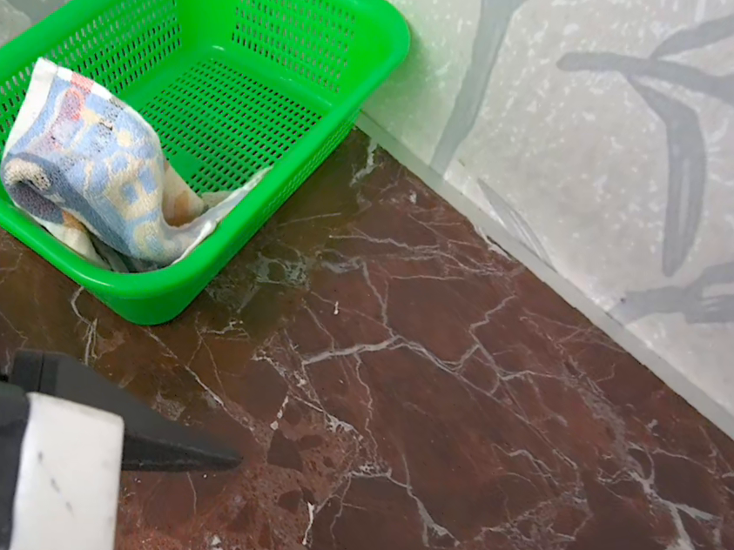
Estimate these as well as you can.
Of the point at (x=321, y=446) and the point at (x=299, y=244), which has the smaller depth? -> The point at (x=321, y=446).
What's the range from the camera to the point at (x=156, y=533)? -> Approximately 13.9 inches.
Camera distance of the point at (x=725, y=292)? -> Approximately 19.7 inches.
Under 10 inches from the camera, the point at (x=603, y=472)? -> Nope.
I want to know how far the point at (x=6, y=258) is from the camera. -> Approximately 17.7 inches.
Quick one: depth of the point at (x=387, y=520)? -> Approximately 15.6 inches.
